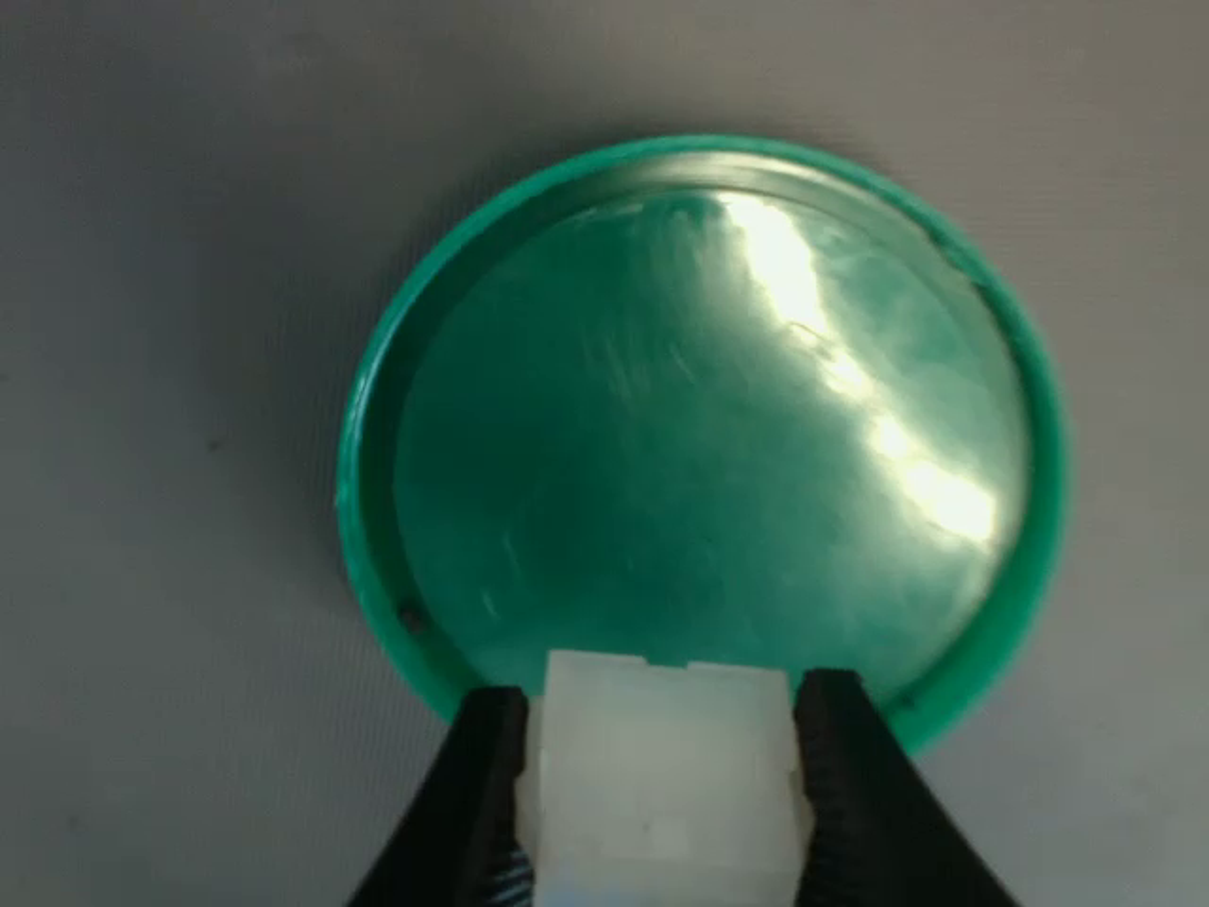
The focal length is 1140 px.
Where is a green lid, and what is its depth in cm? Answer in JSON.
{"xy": [703, 401], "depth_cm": 13.8}
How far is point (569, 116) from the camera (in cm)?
13.0
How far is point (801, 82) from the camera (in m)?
0.129
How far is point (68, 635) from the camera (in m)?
0.150
